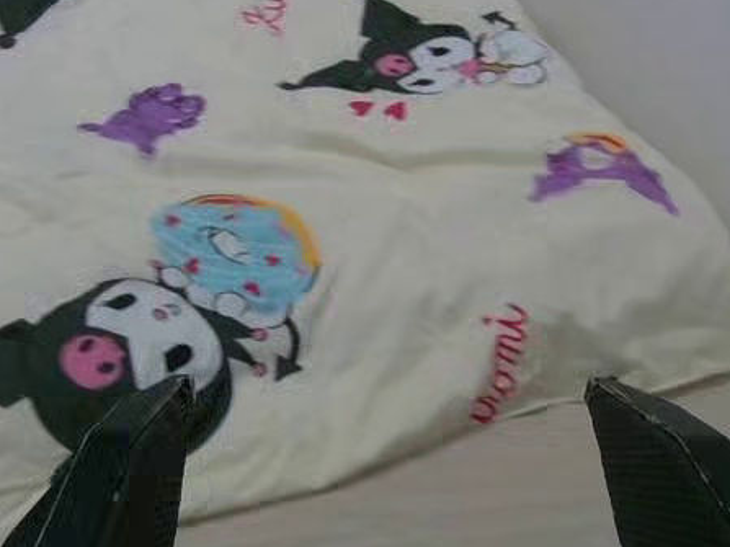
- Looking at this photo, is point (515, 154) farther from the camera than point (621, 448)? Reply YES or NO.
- YES
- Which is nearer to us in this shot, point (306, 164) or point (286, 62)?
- point (306, 164)
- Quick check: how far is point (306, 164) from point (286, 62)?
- 6.0 inches
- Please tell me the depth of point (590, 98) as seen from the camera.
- 26.8 inches
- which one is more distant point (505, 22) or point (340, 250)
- point (505, 22)
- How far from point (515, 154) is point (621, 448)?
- 21.2 inches
